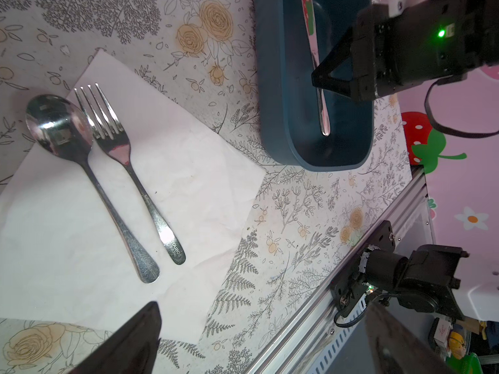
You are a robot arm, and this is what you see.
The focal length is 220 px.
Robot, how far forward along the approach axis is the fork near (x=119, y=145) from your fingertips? 13.0 centimeters
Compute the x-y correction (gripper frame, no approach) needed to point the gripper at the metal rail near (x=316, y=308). Right 8.7 centimeters, down 23.0 centimeters
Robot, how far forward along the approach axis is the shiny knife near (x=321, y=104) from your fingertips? 25.4 centimeters
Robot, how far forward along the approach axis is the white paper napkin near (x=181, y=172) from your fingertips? 14.7 centimeters
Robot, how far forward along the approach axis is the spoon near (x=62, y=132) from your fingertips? 10.2 centimeters
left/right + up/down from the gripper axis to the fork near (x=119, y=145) Left 12.6 centimeters, up 3.2 centimeters
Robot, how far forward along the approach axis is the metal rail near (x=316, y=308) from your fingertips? 17.0 centimeters
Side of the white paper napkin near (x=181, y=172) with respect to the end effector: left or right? Left
